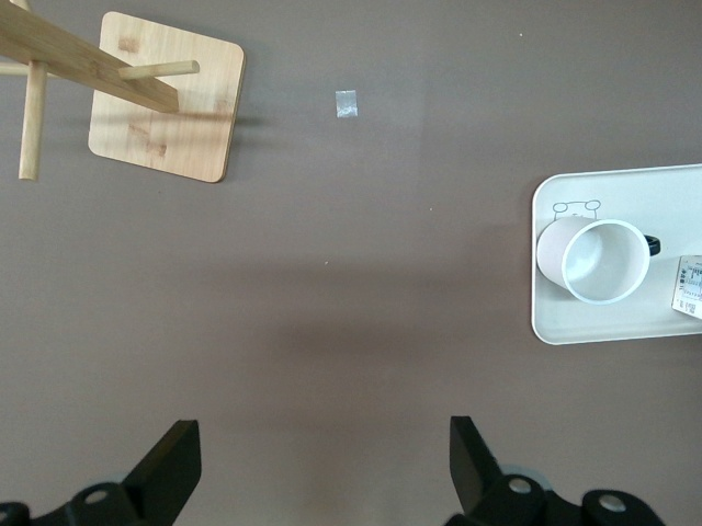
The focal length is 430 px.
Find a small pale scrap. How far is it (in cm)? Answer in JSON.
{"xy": [347, 109], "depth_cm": 50.2}
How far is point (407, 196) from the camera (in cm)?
52.4
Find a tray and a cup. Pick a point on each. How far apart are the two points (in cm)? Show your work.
Tray: at (659, 199), depth ~ 52.7 cm
Cup: at (598, 258), depth ~ 54.2 cm
Difference in the image plane ~ 10.0 cm
Depth difference = 54.2 - 52.7 = 1.5 cm
Straight-line distance = sqrt(difference in the image plane**2 + depth difference**2) = sqrt(10.0**2 + 1.5**2) = 10.1 cm
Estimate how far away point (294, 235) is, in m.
0.532
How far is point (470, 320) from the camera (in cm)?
55.6
